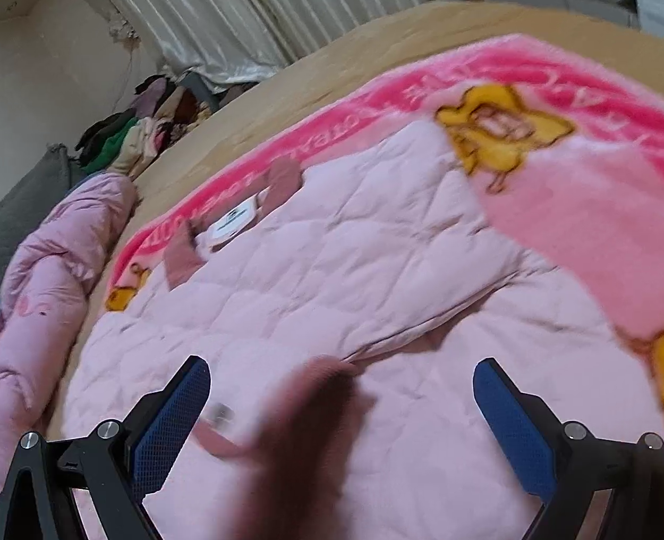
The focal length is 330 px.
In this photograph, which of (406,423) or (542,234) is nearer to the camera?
(406,423)

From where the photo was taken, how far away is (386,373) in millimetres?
186

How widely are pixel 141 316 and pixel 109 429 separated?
40.7 cm

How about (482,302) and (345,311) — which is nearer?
(482,302)

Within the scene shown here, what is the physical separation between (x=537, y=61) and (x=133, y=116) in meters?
2.103

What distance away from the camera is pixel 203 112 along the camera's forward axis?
6.640 feet

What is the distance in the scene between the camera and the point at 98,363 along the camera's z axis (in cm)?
29.5

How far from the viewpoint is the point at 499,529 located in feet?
0.311

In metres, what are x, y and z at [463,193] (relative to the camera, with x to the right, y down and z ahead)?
(0.094, -0.056, 0.218)

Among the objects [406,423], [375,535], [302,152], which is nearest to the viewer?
[375,535]

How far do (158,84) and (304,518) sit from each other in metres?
2.625

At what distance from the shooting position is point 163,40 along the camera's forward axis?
5.917 ft

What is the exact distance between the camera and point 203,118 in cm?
199.8

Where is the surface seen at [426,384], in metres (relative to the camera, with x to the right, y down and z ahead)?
(0.052, 0.063, 0.168)

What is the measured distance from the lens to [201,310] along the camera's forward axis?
28.2 centimetres

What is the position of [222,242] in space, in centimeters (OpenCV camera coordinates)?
(-14.5, -3.7, 41.7)

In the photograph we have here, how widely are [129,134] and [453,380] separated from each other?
2.014 metres

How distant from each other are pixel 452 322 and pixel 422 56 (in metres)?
0.621

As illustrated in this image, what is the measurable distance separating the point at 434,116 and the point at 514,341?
33.6 cm

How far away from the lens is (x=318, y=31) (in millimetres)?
1972

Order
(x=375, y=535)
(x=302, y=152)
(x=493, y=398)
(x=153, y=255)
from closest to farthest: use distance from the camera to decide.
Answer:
1. (x=493, y=398)
2. (x=375, y=535)
3. (x=302, y=152)
4. (x=153, y=255)

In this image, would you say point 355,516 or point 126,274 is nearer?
point 355,516

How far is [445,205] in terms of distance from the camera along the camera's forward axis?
21.7 centimetres
